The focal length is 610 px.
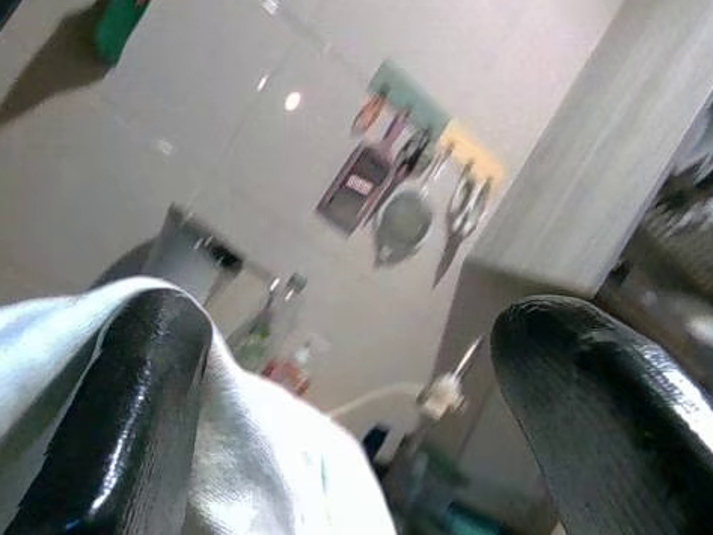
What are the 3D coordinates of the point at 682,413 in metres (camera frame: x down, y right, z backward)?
(0.015, 0.034, -0.067)

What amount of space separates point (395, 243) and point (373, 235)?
5.5cm

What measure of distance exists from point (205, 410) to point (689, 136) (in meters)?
1.130

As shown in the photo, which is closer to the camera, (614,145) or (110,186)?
(110,186)

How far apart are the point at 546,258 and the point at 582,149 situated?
0.764 ft

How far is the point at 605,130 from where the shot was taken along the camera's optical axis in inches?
46.05

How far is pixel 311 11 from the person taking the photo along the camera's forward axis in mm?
998

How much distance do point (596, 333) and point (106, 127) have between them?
36.12 inches

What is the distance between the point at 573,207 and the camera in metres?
1.128

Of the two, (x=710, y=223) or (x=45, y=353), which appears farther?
(x=710, y=223)

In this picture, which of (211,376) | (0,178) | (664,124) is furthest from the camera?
(664,124)

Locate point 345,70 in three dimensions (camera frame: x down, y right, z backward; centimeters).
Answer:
(-33.6, -2.1, -104.5)

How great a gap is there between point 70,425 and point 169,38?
0.949 meters

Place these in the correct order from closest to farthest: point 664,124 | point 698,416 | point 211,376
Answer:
1. point 698,416
2. point 211,376
3. point 664,124

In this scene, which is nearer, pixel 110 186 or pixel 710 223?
pixel 110 186

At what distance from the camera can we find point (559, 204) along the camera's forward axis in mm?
1155

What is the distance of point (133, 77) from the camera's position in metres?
0.886

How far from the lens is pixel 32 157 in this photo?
0.839m

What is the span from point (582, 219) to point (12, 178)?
0.921 meters

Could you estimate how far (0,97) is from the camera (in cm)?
81.1

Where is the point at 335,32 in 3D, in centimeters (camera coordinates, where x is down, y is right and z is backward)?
(-39.3, -3.8, -102.5)

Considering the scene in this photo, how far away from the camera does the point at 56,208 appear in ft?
2.824

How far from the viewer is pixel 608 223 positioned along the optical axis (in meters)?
1.055
